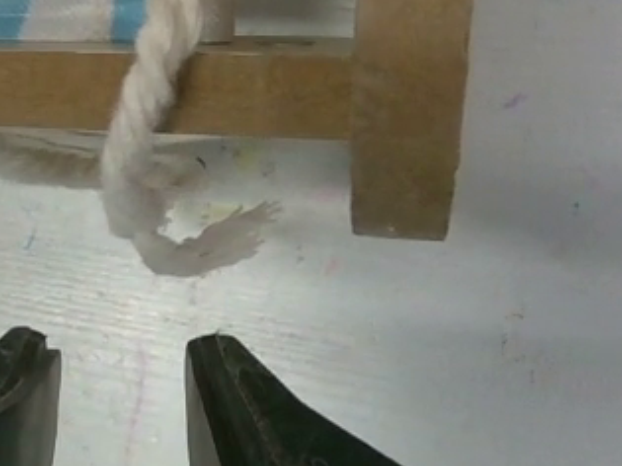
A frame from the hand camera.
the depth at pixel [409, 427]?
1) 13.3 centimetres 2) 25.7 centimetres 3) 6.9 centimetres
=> 2
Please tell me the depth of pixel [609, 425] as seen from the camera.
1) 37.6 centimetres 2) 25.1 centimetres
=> 2
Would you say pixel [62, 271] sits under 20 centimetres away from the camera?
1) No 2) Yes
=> 1
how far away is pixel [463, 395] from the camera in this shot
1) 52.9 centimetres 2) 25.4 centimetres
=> 2
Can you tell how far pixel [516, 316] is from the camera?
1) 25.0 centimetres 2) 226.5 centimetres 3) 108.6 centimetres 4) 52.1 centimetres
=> 1
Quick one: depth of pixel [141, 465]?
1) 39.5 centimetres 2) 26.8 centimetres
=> 2
